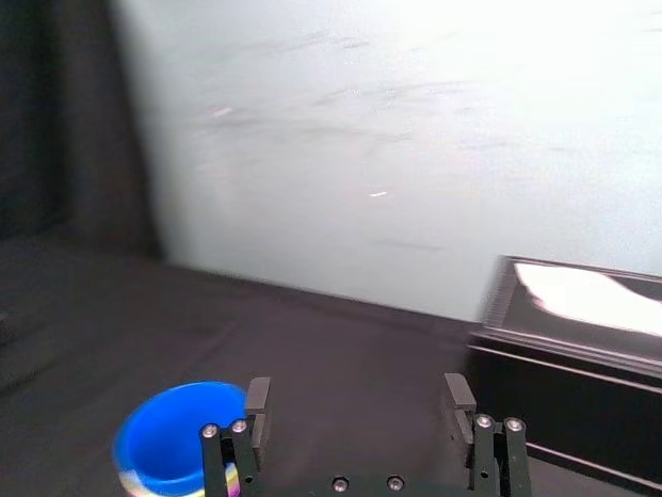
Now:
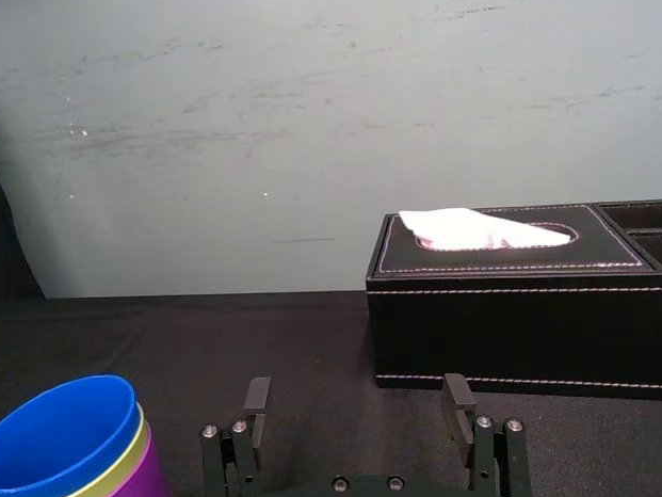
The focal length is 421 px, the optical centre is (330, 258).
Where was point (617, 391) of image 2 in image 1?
out of view
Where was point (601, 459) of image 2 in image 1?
out of view
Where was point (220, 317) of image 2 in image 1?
[317, 317]
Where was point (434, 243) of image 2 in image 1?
[552, 306]
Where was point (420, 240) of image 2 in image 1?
[534, 298]
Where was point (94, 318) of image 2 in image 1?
[207, 291]
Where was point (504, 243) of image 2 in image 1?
[636, 325]
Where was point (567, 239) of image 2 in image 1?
out of view
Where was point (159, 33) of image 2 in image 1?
[304, 26]
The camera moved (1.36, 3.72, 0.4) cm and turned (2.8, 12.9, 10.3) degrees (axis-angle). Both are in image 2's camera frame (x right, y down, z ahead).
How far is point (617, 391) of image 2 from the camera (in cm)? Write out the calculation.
Same point in image 1: out of view, so can't triangulate
Depth by eye ~ 27.8 cm
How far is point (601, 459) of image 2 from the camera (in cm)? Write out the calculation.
Same point in image 1: out of view, so can't triangulate
Depth by eye ~ 24.3 cm
